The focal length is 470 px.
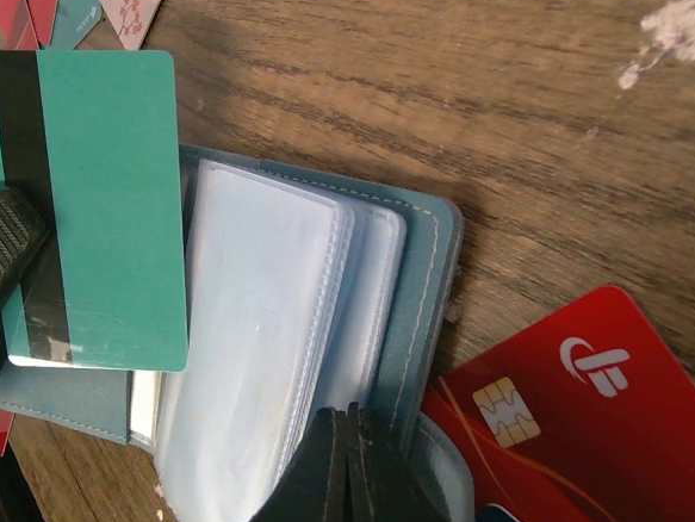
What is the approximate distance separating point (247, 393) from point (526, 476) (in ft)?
0.193

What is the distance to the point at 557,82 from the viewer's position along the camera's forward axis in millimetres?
79

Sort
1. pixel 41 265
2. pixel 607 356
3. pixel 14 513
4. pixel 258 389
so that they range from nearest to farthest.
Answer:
1. pixel 607 356
2. pixel 258 389
3. pixel 41 265
4. pixel 14 513

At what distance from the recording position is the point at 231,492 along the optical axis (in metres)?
0.105

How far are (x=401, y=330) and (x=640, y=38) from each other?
0.060 meters

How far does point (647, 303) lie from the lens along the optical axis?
70 mm

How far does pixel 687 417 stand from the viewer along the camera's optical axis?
67 millimetres

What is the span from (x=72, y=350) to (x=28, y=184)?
0.047 m

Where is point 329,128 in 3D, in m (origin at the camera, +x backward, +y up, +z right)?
(-0.109, 0.031, -0.004)

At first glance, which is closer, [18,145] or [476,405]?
[476,405]

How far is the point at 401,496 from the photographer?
0.197 feet

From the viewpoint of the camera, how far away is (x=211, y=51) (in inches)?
5.42

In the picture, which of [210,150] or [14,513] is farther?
[14,513]

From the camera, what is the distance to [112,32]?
0.575ft

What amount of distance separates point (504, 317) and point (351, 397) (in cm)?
3.3

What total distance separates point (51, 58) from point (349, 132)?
0.259ft

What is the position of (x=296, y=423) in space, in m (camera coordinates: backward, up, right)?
(-0.093, -0.033, -0.010)

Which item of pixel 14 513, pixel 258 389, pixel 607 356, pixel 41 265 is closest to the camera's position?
pixel 607 356

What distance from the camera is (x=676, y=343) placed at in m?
0.068

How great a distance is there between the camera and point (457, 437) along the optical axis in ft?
0.290

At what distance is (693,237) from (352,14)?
3.19 inches

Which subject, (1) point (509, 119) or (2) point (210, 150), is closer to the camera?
(1) point (509, 119)

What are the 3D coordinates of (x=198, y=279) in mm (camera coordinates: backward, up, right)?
(-120, -5, -39)
